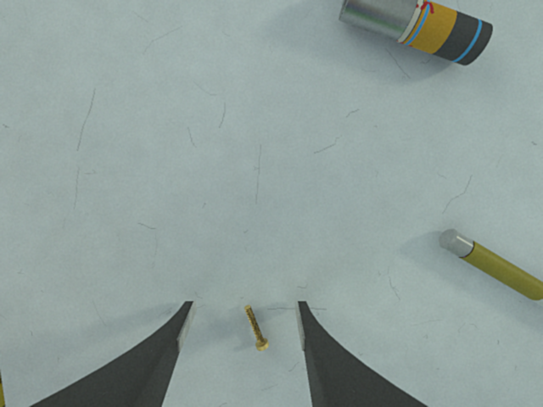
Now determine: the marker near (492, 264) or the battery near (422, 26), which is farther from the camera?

The marker.

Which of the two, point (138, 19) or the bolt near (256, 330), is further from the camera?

The bolt near (256, 330).

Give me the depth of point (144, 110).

5.8 inches.

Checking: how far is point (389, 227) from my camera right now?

6.3 inches.

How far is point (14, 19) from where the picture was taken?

5.5 inches.

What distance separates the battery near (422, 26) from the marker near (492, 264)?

4.8 inches.

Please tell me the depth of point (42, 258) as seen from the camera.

6.3 inches.

